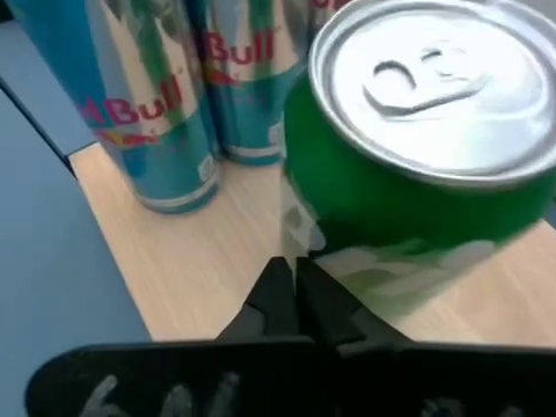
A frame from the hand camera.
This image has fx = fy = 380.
Along the camera's viewing axis, point (195,162) is one hundred seventy-three millimetres out.
In the real scene, point (502,70) and point (323,89) are separated by forty millimetres, point to point.
Along the camera's viewing axis, point (502,330) is one hundred sixty-eight millimetres out.
Looking at point (93,272) and point (448,177), the one further back is point (93,272).
In this image, the depth of point (323,89) is roughly eighty-eight millimetres.
